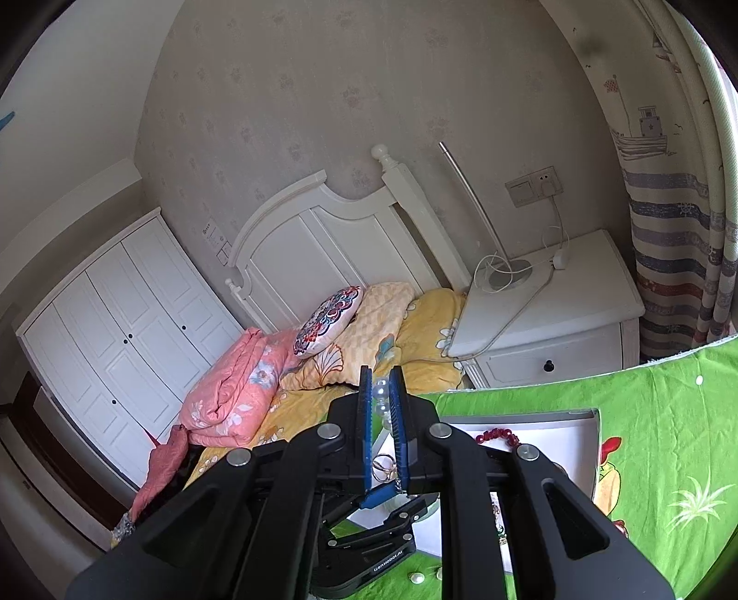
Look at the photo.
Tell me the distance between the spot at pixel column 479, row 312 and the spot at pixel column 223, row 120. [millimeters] 1425 millimeters
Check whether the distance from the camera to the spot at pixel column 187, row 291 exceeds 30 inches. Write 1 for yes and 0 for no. 1
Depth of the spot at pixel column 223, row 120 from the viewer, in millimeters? 1042 millimeters
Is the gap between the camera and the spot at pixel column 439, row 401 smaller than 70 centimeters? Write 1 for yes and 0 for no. 1
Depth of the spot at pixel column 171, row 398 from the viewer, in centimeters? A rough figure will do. 172 centimeters
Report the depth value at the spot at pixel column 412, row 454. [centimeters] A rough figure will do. 7 centimeters
